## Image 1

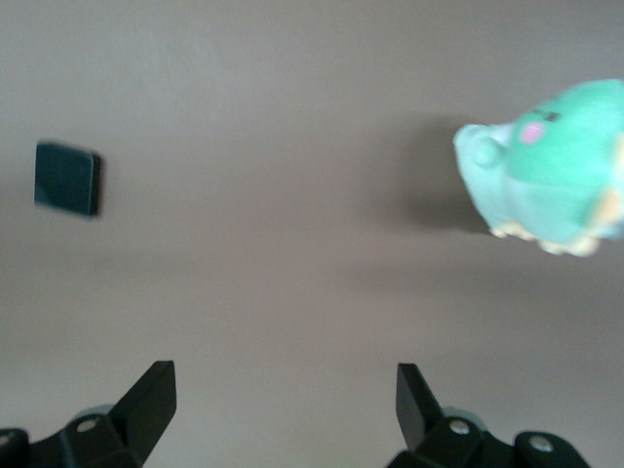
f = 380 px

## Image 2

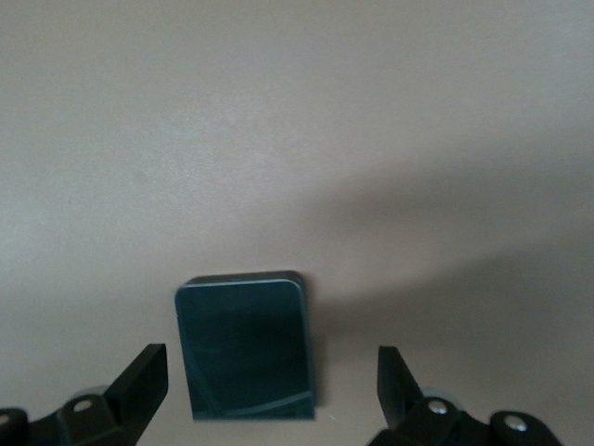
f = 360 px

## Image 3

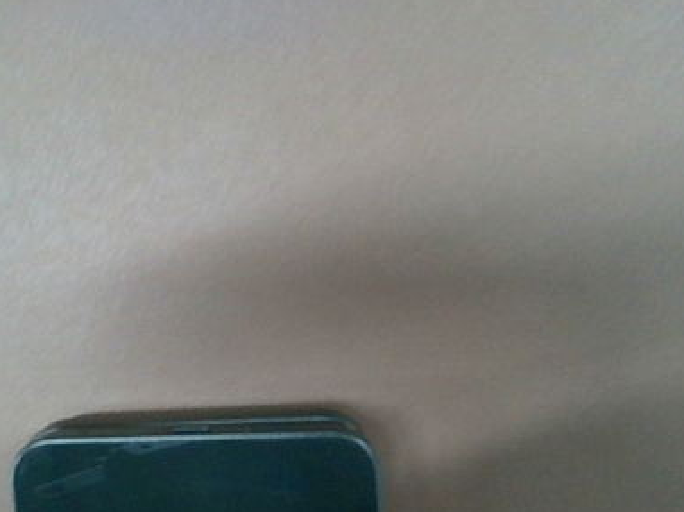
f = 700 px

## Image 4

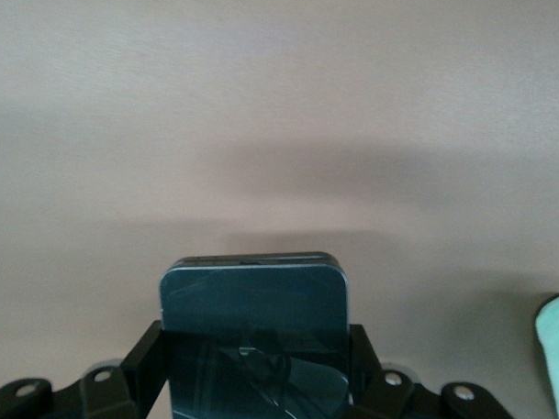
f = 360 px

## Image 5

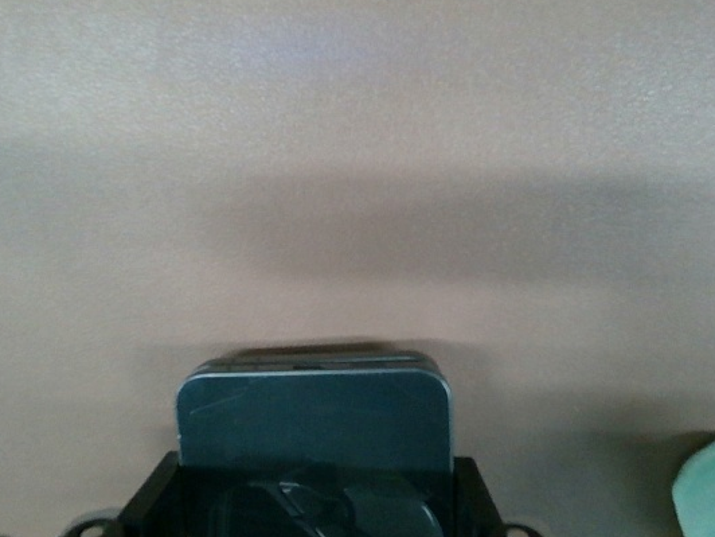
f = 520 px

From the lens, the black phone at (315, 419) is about 13.3cm away.
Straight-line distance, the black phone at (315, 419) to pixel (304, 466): 1.3cm.
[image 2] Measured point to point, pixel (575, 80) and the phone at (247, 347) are 21.6cm apart.
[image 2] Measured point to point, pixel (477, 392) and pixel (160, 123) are 23.5cm apart.
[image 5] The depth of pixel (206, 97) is 14.6cm.
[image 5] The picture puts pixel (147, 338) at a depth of 16.0cm.
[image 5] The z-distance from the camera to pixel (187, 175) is 15.0cm.
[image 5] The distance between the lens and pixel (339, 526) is 13.5cm.
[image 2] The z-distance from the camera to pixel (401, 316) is 20.0cm.
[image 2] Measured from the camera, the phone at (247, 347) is 19.5cm away.
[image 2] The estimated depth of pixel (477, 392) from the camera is 20.0cm.
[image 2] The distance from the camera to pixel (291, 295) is 18.9cm.
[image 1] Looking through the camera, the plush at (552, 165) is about 28.6cm away.
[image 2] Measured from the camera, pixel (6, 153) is 21.7cm away.
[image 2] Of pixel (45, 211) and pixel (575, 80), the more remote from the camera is pixel (45, 211).
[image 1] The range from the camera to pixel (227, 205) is 47.0cm.
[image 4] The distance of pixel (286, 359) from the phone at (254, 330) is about 1.7cm.
